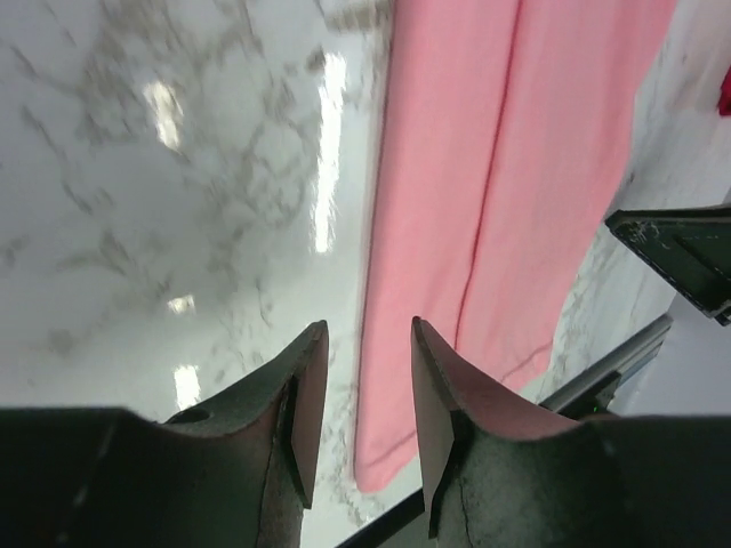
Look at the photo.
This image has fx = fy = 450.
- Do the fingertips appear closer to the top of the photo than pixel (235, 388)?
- Yes.
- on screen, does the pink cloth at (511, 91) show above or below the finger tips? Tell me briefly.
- The pink cloth at (511, 91) appears above the finger tips in the picture.
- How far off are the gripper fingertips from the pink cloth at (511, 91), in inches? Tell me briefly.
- It's 5.1 inches.
